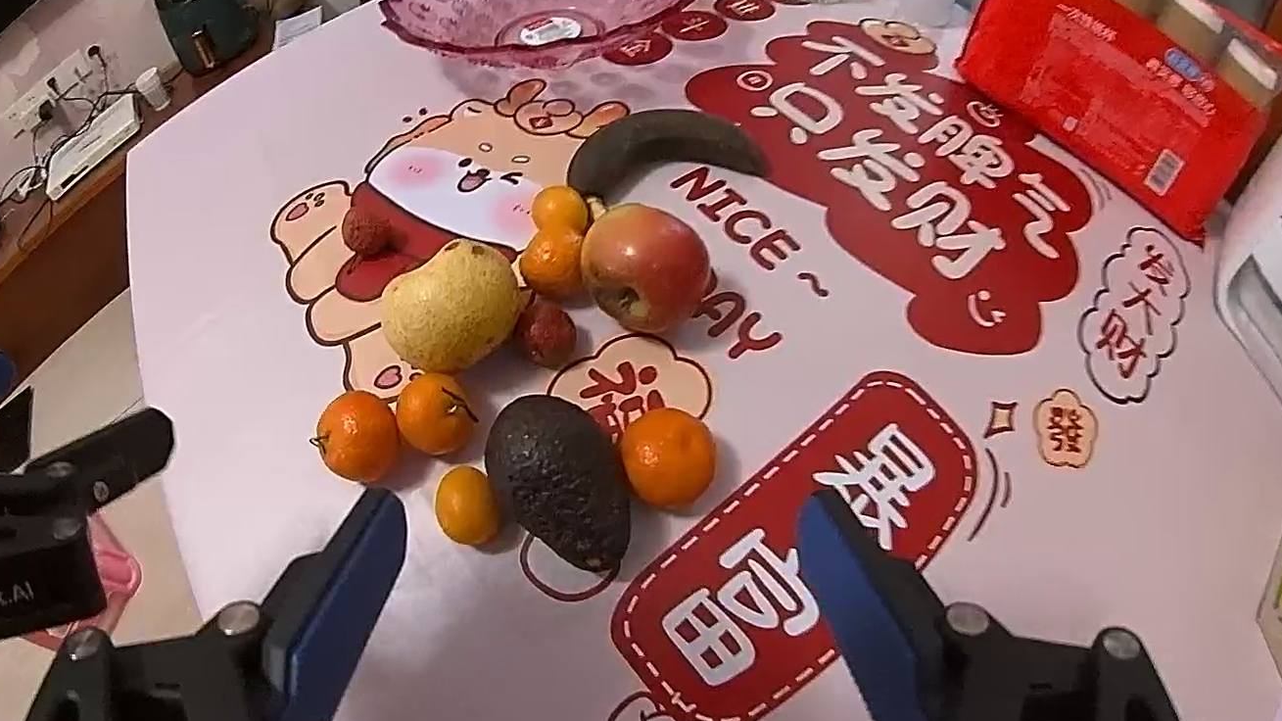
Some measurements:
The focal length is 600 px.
If someone looks at this photo as it is, which side, right or left, should they search for the lone lychee at x=365, y=230?
Answer:
Left.
If the red apple were turned to face the lone lychee at x=365, y=230, would it be facing to the left or right in the photo?
Answer:
Left.
If the photo were rotated 90 degrees clockwise, which would be further left: the blackened banana or the larger orange at x=669, y=456?
Answer:
The larger orange.
To touch the blackened banana, would the camera have to travel farther than the dark avocado is from it?
Answer:
Yes.
